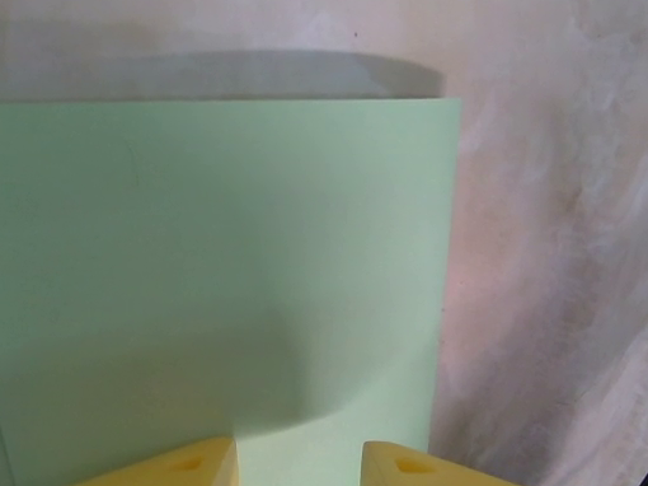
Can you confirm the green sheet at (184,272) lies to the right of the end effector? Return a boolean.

False

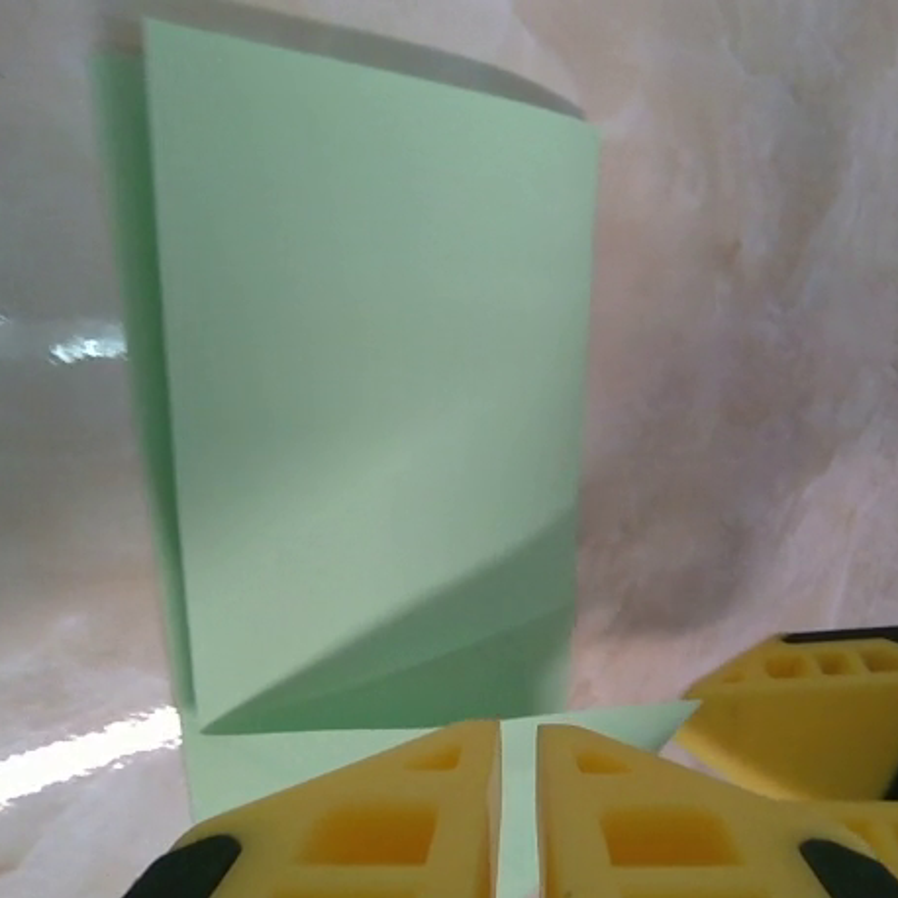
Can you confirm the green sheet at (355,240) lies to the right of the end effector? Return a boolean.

False

